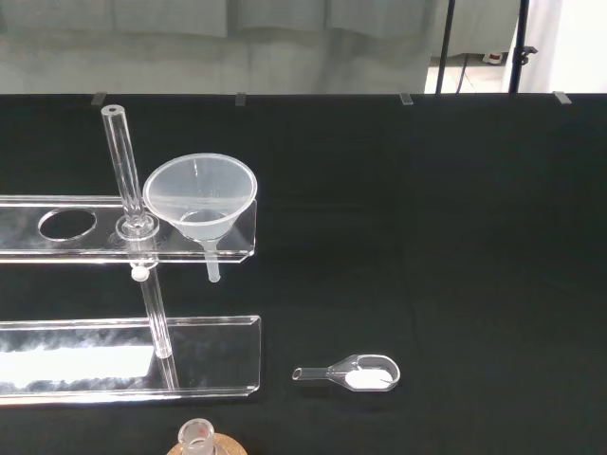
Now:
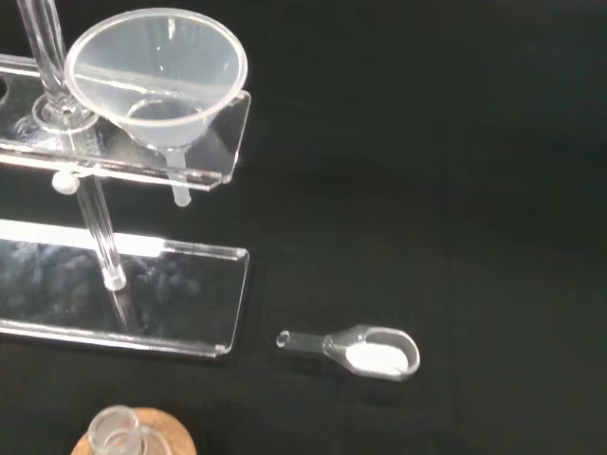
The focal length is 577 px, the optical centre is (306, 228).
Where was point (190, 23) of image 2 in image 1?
[217, 161]
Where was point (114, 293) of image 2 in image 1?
[163, 360]
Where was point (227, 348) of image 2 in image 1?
[256, 387]
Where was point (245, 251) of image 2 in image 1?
[257, 317]
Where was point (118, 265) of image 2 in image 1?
[166, 338]
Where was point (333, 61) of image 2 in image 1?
[299, 168]
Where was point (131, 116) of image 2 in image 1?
[183, 220]
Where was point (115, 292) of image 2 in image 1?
[163, 359]
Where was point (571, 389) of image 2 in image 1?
[513, 381]
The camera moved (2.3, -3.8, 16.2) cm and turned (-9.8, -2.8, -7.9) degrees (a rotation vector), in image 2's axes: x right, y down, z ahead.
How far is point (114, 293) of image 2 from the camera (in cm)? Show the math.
Match in image 1: (163, 360)
Lens distortion: small
With the camera's turn undone = (163, 360) rotated by (9.8, 2.8, 7.9) degrees = (186, 240)
Shift in x = 186 - 114 = 72 px
Pixels from centre = 186 - 306 = -120 px
Depth = (focal length * move right - pixels from centre * move ahead) / shift = (577 * 2.3 - (-120) * 16.2) / 72 = (1327.1 - (-1944)) / 72 = 3271.1 / 72 = 45.4 cm
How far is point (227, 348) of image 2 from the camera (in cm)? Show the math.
Match in image 1: (256, 387)
Lens distortion: small
With the camera's turn undone = (256, 387) rotated by (9.8, 2.8, 7.9) degrees = (271, 278)
Shift in y = 278 - 348 = -70 px
Pixels from centre = 278 - 228 = 50 px
Depth = (focal length * move down - pixels from centre * move ahead) / shift = (577 * (-3.8) - 50 * 16.2) / (-70) = (-2192.6 - 810) / (-70) = -3002.6 / (-70) = 42.9 cm
